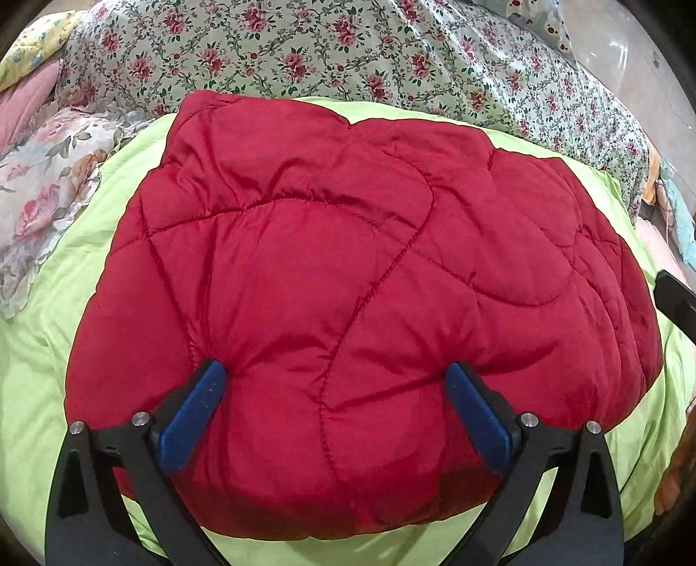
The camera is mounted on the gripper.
the spot at 321,122 to the red quilted jacket at pixel 348,261 straight line ... 131 millimeters
distant one of the spot at 152,297, the spot at 203,214 ... the spot at 203,214
est. distance the spot at 104,276 to the spot at 108,289 ... 11 millimeters
closer to camera (the red quilted jacket at pixel 348,261 vs the spot at 321,122) ... the red quilted jacket at pixel 348,261
camera depth of the spot at 417,175 ... 162 millimeters
depth reading for the spot at 104,276 ... 102 millimeters
